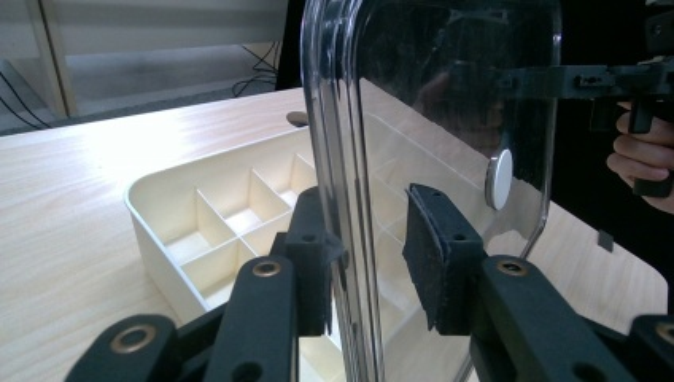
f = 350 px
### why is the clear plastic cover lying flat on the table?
It isn't lying flat, it's being held up on edge above the table.

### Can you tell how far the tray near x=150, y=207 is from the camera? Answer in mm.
The camera sees the tray near x=150, y=207 at a depth of 266 mm.

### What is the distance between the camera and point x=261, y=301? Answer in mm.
The depth of point x=261, y=301 is 61 mm.

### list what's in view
Cream compartment box, clear plastic cover, gripper jaws, table, cables, a hand on another gripper device

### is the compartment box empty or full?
Looks empty

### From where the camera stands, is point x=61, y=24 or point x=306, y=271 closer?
Between point x=61, y=24 and point x=306, y=271, the lens is nearest to point x=306, y=271.

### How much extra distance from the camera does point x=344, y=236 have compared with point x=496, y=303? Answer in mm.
Along the optical axis, point x=344, y=236 is offset behind point x=496, y=303 by 21 mm.

